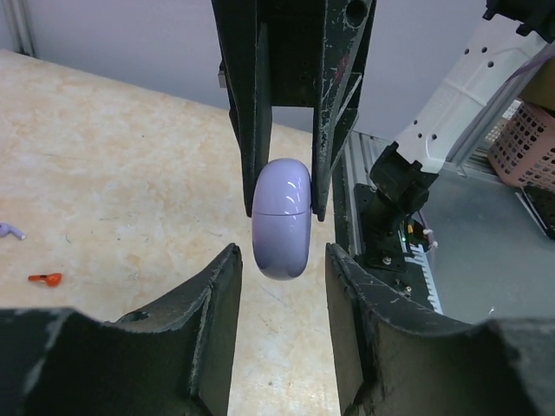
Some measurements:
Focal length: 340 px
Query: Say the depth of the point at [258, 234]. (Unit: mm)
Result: 118mm
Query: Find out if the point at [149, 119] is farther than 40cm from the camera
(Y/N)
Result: Y
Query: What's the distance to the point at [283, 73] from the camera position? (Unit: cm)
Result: 17.5cm
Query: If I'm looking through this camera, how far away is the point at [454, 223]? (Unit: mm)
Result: 658mm
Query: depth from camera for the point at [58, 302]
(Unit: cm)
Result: 36.6cm
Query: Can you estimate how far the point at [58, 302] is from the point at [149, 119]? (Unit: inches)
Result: 15.4in
